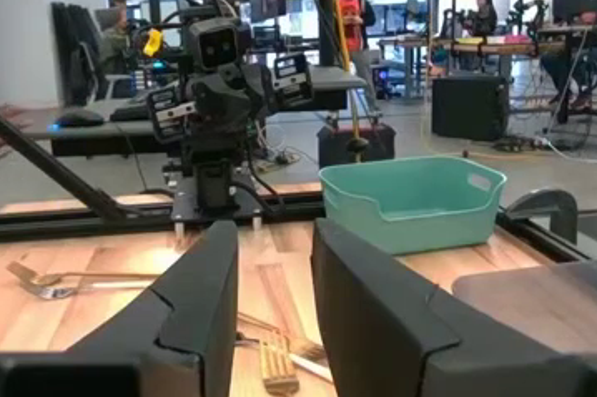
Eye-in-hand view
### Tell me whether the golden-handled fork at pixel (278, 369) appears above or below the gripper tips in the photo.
Below.

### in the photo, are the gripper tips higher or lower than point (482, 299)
Higher.

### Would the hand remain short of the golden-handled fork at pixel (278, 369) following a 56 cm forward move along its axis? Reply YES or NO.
NO.

